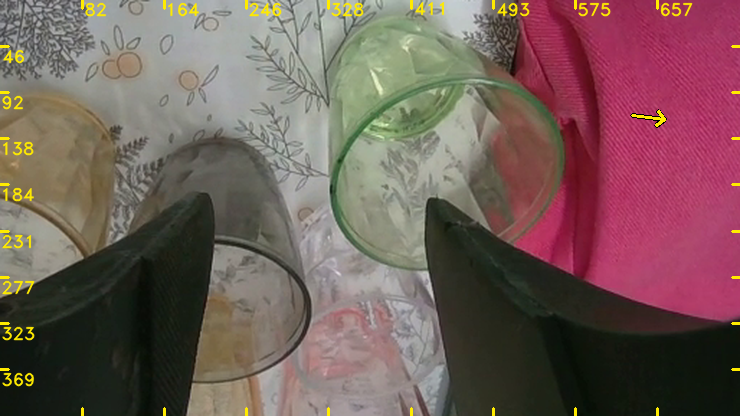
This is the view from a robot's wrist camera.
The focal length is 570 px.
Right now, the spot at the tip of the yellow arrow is 137 mm from the gripper tips.
